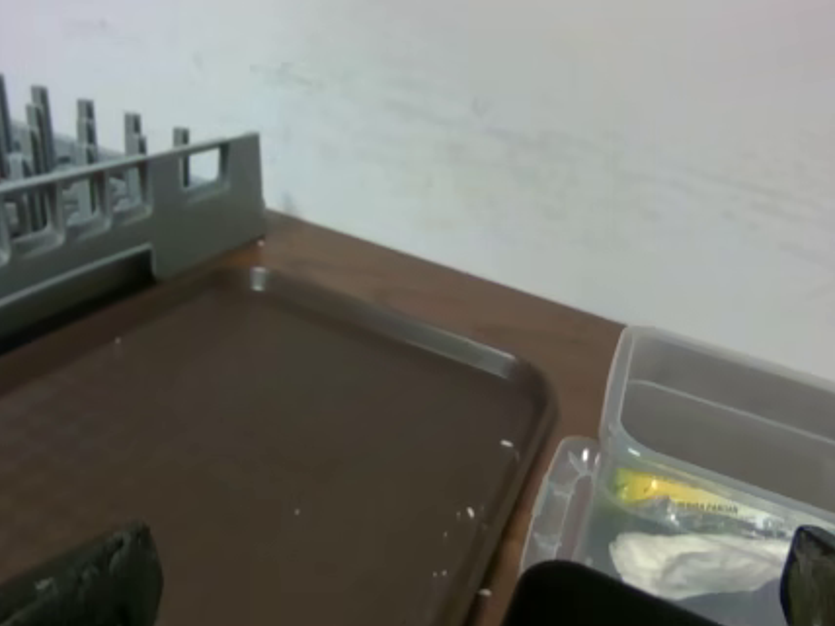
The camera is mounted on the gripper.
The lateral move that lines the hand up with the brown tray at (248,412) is 131 millimeters left.
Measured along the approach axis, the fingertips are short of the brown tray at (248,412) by 258 millimeters.
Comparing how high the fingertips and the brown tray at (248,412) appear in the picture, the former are lower.
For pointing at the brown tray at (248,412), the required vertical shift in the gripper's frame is down.
